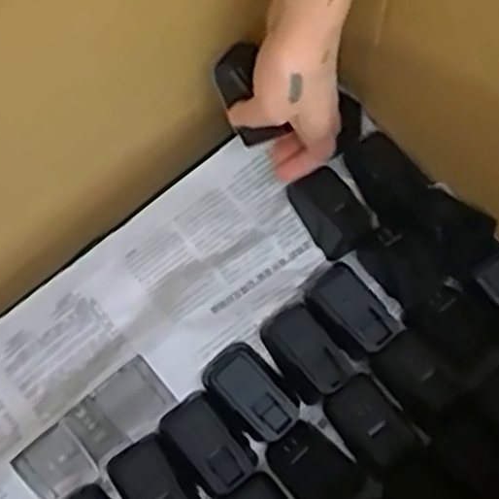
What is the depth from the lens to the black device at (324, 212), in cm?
57.7
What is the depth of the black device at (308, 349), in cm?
53.8
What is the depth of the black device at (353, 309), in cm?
54.7
